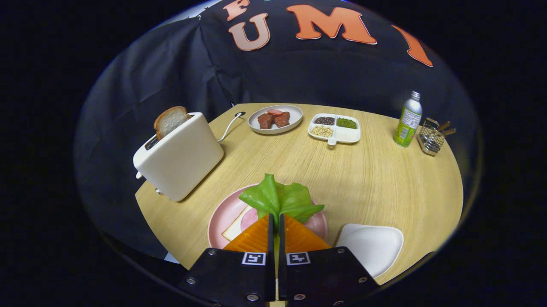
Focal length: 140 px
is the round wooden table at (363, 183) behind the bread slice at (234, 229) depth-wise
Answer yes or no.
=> yes
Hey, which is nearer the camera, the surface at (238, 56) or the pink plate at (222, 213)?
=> The pink plate at (222, 213) is closer.
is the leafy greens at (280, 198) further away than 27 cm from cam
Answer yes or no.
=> no
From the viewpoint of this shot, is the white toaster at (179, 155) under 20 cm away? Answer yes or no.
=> no
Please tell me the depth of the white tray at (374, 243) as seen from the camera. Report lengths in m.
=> Its depth is about 0.144 m.
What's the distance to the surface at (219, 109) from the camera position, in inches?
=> About 38.4 in.
